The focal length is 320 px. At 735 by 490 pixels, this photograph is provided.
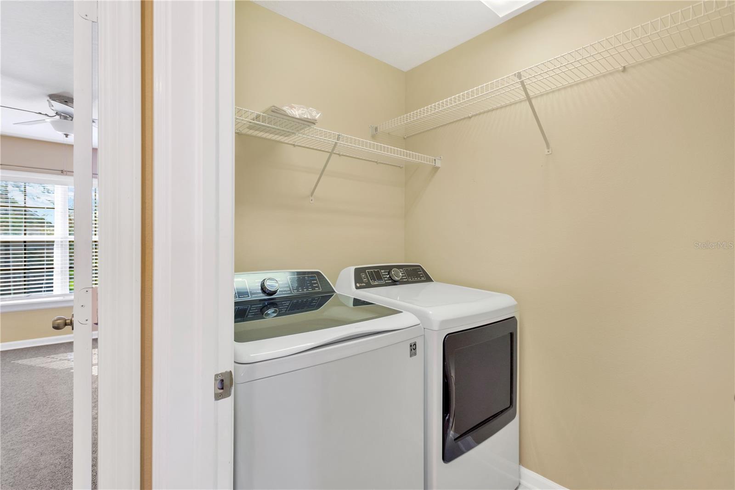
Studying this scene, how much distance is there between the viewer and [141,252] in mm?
742

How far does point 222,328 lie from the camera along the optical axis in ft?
2.43

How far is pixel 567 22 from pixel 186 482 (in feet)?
7.43

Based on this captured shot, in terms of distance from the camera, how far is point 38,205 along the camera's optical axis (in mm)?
1249

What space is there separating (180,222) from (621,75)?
1.81 meters

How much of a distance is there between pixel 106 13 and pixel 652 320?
6.78 feet

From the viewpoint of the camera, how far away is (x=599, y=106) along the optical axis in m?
1.45

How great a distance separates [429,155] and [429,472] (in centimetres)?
179

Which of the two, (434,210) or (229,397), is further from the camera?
(434,210)

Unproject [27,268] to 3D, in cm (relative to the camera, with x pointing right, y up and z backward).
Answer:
(-130, -9, -123)

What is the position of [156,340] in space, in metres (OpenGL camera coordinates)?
(-0.47, -0.21, -0.71)

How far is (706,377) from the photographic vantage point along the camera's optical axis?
1.20 metres

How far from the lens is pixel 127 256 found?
2.39ft

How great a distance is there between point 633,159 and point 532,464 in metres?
1.56

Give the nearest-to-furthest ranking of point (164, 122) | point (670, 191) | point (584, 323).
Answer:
point (164, 122)
point (670, 191)
point (584, 323)

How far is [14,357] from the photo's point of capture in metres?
2.56

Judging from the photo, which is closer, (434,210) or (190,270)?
(190,270)

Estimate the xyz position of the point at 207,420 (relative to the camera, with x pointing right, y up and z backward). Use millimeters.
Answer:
(-358, -394, -718)

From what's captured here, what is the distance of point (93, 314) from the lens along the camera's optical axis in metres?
0.81

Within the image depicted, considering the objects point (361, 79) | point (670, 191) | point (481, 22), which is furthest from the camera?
point (361, 79)

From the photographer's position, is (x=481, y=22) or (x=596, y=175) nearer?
(x=596, y=175)

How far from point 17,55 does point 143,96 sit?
1002 mm

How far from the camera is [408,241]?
92.9 inches
